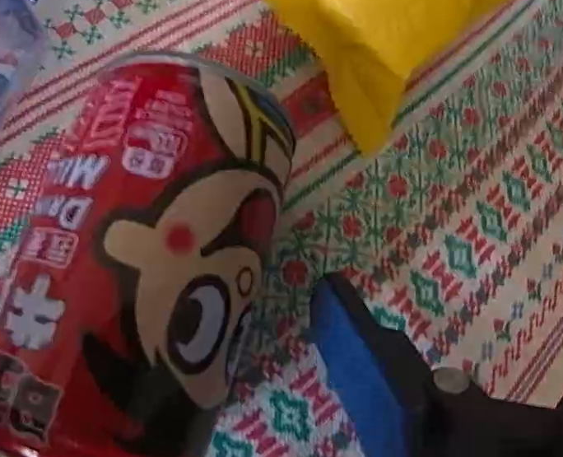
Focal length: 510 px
The estimated depth of pixel (314, 67) from the camera is 6.6 inches.
The distance between the lens and pixel (421, 133) is 6.6 inches.
The estimated depth of pixel (464, 379) from the camera is 3.4 inches.
